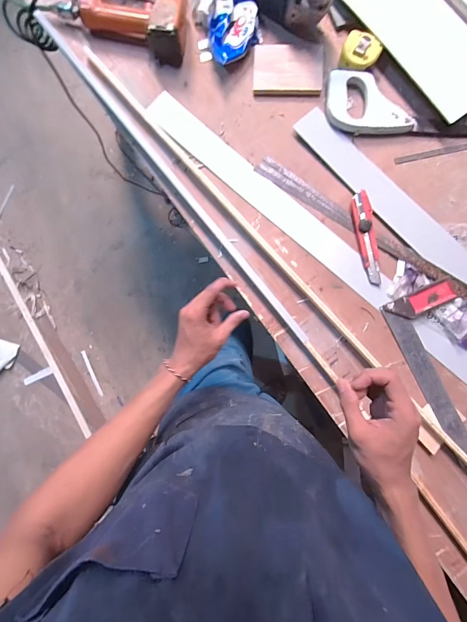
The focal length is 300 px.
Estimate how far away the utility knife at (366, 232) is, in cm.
53.6
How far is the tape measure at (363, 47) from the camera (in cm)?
54.3
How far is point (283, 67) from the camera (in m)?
0.555
